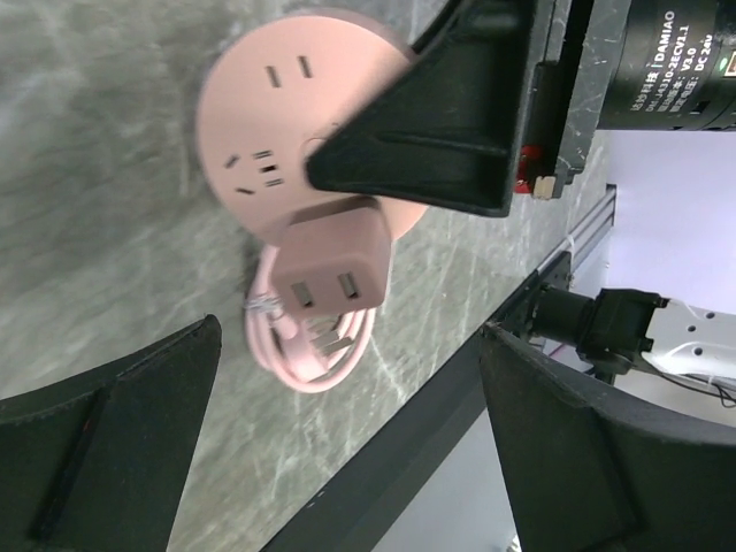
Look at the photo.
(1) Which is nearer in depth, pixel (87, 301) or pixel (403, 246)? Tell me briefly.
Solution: Pretty sure it's pixel (87, 301).
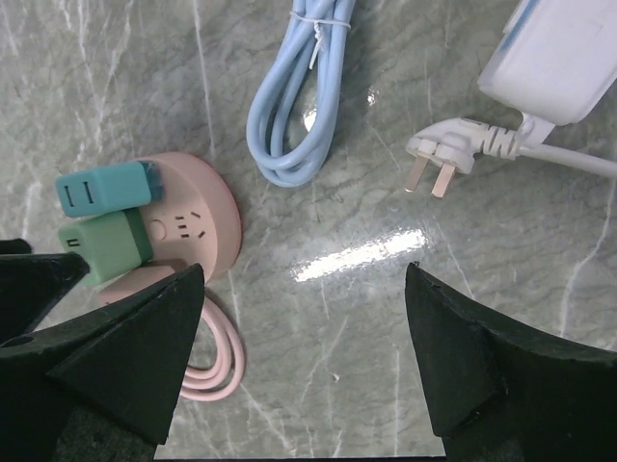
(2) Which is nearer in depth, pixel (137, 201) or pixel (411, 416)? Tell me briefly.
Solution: Pretty sure it's pixel (137, 201).
